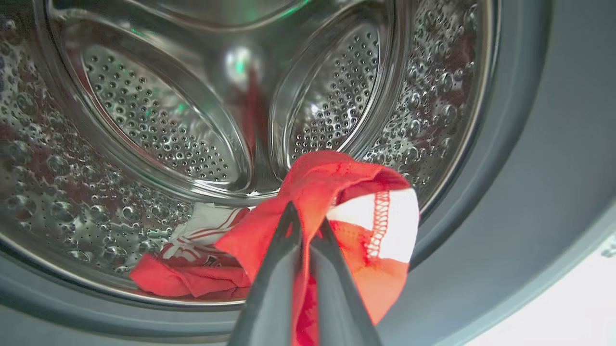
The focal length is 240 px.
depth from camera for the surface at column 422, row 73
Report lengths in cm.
Depth: 31.4 cm.
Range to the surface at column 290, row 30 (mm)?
About 327 mm from the camera.
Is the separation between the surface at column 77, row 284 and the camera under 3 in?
no
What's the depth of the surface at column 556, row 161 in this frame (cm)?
About 9.7 cm from the camera.
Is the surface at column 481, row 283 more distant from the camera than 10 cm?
yes
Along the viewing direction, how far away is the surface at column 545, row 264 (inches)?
That's 4.1 in.
